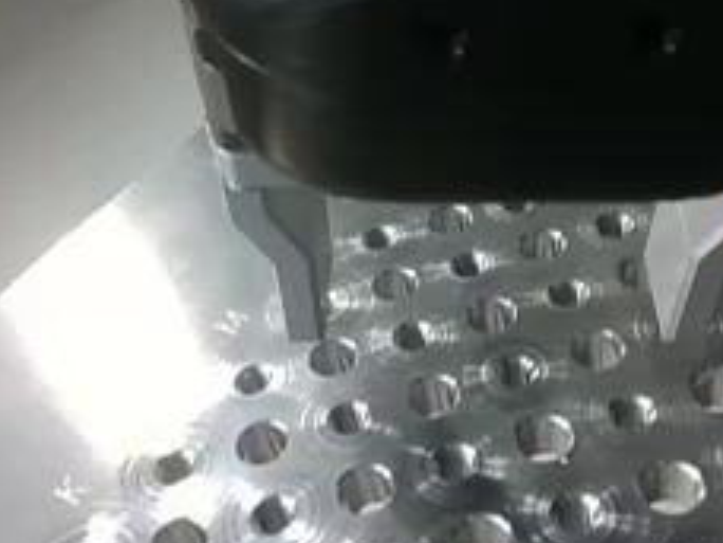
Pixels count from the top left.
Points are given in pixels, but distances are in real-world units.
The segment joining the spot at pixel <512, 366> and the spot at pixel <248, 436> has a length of 0.04 metres.
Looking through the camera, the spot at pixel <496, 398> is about 0.15 metres away.
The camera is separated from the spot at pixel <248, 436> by 0.16 metres.
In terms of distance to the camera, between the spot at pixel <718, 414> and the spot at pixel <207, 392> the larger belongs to the spot at pixel <207, 392>.
